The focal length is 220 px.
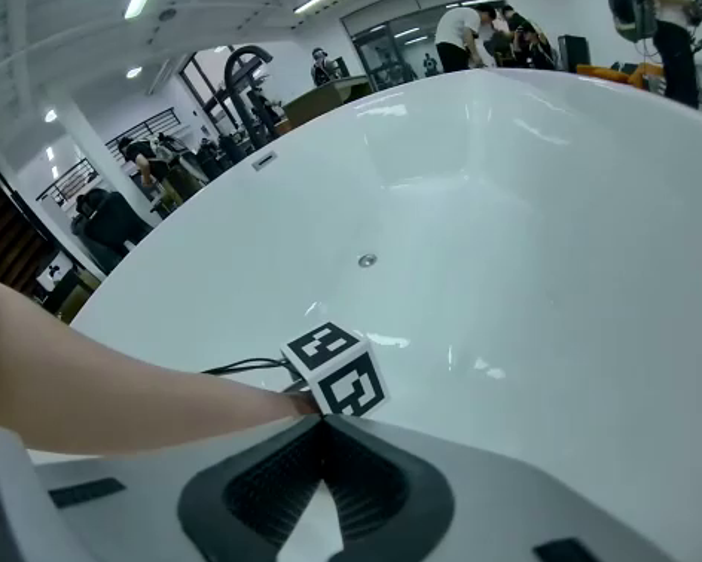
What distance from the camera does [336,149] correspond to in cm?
86.2

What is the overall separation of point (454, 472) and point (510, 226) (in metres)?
0.77

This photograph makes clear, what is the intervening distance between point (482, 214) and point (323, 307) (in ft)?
1.99

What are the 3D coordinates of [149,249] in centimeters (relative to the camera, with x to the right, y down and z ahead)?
(-40.5, -7.6, 35.8)

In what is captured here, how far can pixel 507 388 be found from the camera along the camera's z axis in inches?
13.49

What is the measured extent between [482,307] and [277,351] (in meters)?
0.52

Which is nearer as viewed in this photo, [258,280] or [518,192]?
[258,280]

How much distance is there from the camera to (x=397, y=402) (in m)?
0.40

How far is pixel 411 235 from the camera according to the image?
76.2cm

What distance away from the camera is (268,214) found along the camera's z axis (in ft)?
1.96

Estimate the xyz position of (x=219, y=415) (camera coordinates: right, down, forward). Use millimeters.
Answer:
(-97, 100, 134)

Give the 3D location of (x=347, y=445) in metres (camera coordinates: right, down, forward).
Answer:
(0.000, 0.066, 0.078)

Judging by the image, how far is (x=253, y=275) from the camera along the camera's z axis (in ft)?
1.79

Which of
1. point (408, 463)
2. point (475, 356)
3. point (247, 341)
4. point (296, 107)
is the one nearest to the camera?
point (408, 463)

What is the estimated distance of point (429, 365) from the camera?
0.43 meters

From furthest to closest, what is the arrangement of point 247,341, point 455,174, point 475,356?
point 455,174
point 247,341
point 475,356

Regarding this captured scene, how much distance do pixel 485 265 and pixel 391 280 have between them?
0.26m

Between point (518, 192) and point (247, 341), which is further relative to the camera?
point (518, 192)

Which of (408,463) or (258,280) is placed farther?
(258,280)

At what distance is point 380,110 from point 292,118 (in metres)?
0.89

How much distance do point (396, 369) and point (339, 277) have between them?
1.209 ft

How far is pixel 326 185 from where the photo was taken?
79.2cm

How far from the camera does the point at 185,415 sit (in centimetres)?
11.9
